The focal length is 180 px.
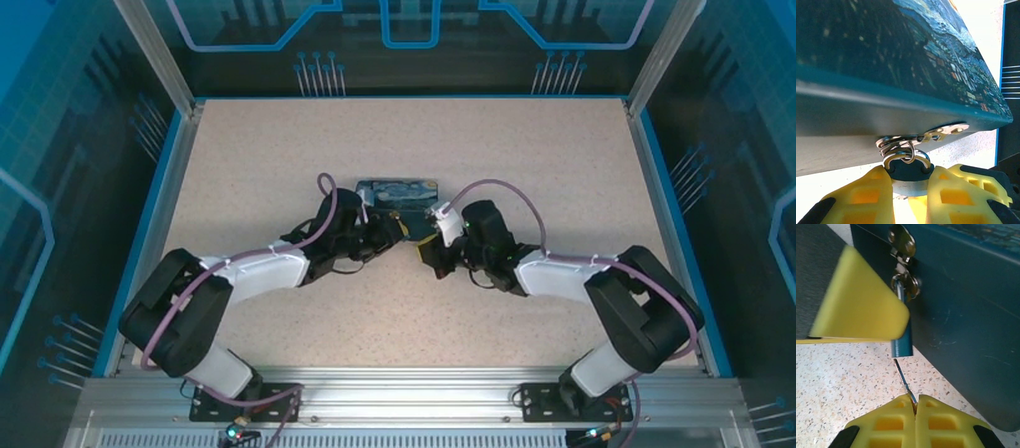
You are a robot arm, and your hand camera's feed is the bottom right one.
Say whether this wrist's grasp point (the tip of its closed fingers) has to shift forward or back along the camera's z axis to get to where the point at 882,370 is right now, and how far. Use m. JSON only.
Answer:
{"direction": "forward", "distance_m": 0.102}

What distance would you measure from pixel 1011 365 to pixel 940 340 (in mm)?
40

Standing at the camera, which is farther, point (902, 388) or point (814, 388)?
point (814, 388)

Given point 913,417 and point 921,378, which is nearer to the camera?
point 913,417

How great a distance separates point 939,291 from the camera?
81 mm

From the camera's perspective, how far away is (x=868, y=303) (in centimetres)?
6.9

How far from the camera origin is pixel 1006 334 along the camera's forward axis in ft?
0.20

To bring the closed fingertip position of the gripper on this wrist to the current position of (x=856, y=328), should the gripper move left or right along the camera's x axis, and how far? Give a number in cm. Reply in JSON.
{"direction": "left", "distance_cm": 2.3}

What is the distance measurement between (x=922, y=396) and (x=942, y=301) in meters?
0.05

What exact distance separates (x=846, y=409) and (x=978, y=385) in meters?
0.15

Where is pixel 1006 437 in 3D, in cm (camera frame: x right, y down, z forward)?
(7.2, 7.4, 12.9)

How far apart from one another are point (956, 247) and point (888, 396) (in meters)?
0.15

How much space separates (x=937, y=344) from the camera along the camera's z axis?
105 mm

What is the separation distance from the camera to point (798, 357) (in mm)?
252

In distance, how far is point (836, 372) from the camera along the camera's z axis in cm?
21.6

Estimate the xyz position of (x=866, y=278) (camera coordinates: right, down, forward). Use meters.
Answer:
(-0.015, -0.021, 0.067)

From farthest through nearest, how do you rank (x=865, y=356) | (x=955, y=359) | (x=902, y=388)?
(x=865, y=356), (x=902, y=388), (x=955, y=359)

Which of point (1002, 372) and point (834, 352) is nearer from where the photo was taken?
point (1002, 372)

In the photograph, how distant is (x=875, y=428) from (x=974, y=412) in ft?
0.35

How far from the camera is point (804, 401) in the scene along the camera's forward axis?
0.699 ft

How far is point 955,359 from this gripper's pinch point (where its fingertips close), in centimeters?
3.2

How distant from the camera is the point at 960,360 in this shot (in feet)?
0.31

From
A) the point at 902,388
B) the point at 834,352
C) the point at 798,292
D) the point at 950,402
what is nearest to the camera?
the point at 798,292

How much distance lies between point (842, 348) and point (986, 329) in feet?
0.65

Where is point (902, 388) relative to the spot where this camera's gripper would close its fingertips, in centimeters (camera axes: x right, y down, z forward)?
(-0.9, 1.5, 8.4)

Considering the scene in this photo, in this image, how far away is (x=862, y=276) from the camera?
0.216ft

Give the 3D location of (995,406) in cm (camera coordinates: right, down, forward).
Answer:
(4.3, 3.5, 8.8)
